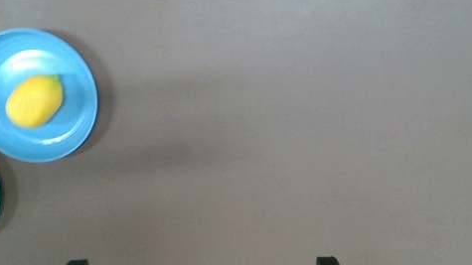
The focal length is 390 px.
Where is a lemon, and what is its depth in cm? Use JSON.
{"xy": [34, 101], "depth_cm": 53.4}
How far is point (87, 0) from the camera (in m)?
0.56
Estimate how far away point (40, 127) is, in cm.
59.4
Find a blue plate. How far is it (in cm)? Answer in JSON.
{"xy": [21, 53], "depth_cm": 57.4}
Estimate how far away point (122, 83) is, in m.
0.59
